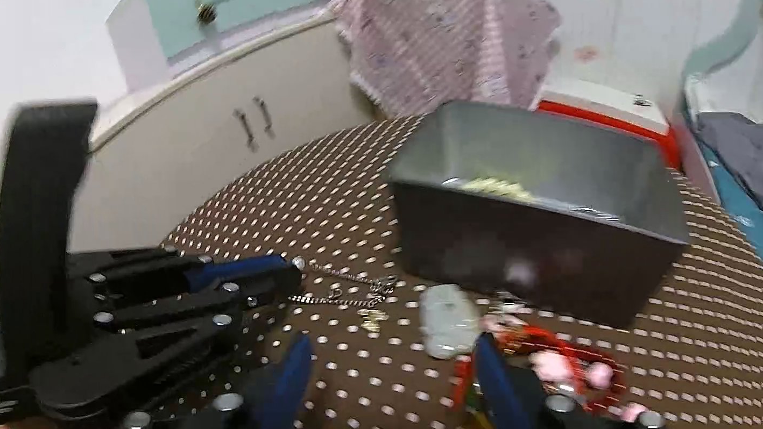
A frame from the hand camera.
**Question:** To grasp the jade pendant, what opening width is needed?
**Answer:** The jade pendant measures 1.2 in across.

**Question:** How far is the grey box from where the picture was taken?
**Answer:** From where the picture was taken, the grey box is about 5.4 in away.

